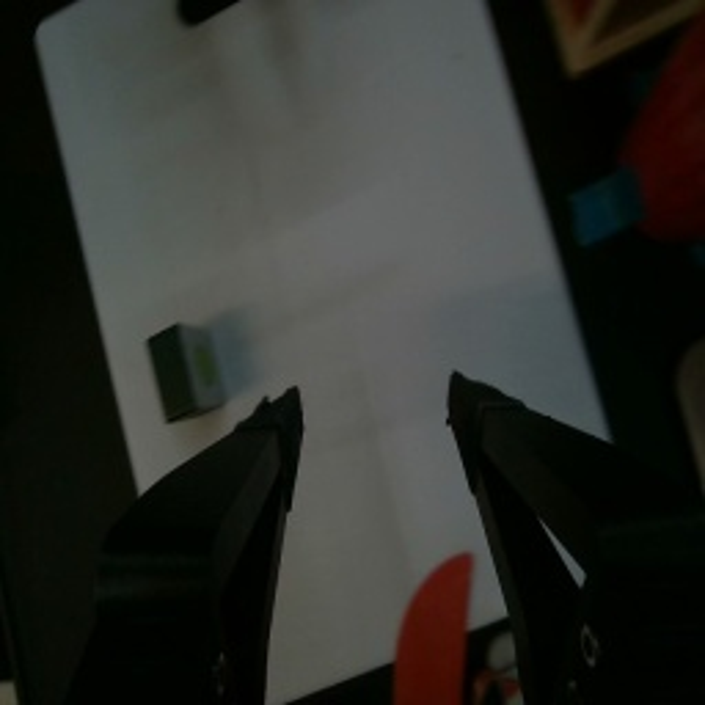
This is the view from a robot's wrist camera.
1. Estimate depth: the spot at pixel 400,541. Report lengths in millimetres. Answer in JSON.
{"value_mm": 246}
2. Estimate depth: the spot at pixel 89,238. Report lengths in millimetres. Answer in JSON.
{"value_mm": 274}
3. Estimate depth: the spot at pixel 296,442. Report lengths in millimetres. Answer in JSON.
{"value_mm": 138}
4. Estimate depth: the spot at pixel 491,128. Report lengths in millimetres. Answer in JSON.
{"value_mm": 248}
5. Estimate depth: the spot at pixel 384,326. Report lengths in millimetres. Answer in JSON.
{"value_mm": 251}
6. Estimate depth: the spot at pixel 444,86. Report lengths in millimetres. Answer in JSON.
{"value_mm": 252}
